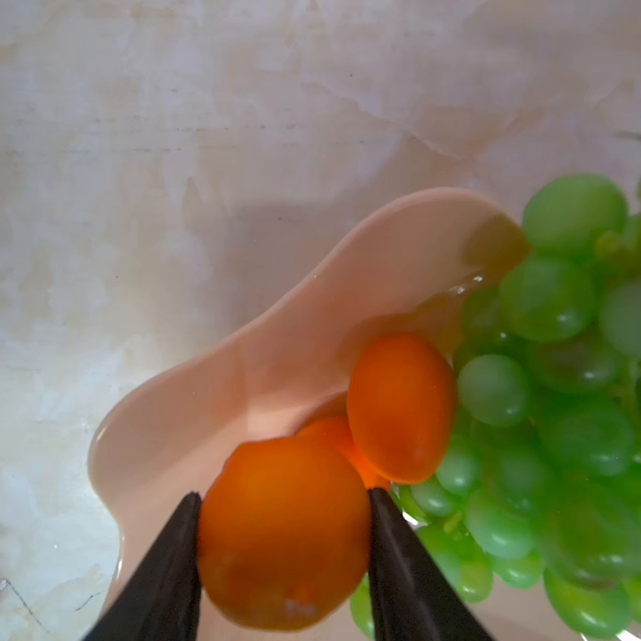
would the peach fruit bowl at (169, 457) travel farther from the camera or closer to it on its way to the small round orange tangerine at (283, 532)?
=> closer
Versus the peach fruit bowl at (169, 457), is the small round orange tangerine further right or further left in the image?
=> right
